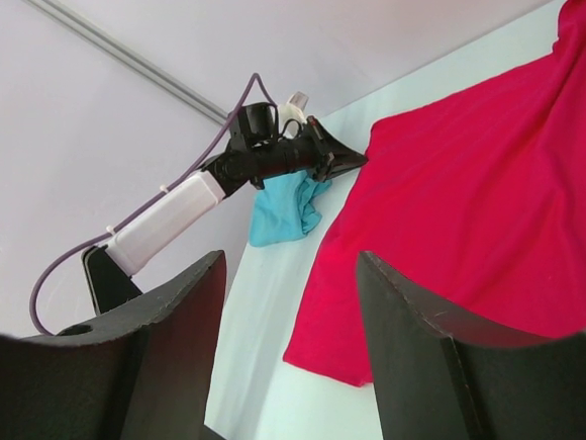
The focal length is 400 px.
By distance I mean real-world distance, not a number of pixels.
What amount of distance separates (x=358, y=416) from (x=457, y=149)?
36.4 cm

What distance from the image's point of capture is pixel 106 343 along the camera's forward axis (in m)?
0.062

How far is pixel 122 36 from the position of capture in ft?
2.576

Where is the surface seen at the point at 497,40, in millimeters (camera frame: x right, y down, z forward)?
(291, -254, 554)

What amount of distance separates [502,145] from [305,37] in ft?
1.233

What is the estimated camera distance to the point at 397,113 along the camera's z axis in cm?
66.6

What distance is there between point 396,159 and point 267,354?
0.382 m

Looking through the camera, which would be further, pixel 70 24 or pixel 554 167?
pixel 70 24

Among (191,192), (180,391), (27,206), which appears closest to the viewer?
(180,391)

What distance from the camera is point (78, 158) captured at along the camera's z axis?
75.0 centimetres

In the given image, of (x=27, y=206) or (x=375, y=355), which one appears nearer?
(x=375, y=355)

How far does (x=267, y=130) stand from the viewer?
61.3 centimetres

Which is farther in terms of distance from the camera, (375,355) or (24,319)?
(24,319)

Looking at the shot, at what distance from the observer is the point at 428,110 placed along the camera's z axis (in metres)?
0.602

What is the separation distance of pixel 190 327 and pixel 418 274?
1.450 feet

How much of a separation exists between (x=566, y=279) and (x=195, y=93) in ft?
2.576

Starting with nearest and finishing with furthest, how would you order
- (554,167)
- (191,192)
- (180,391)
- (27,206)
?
(180,391)
(554,167)
(191,192)
(27,206)

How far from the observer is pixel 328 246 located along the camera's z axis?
2.094ft

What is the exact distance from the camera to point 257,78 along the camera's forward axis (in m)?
0.783

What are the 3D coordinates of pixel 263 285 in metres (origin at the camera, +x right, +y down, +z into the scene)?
(-0.056, 0.118, 0.765)

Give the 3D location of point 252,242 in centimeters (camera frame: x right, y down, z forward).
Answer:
(-8.2, 3.8, 81.5)

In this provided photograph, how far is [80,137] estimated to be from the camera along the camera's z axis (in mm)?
753

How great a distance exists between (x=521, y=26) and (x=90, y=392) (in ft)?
2.120
